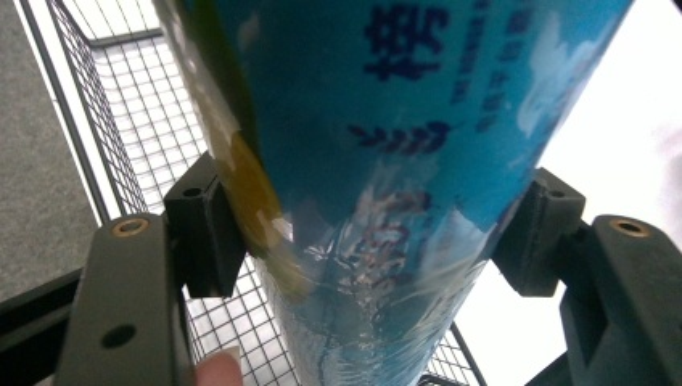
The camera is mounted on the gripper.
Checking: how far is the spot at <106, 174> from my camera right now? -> 22.1 cm
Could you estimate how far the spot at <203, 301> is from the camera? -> 24.6 cm
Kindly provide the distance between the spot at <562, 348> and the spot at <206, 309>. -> 31.3 cm
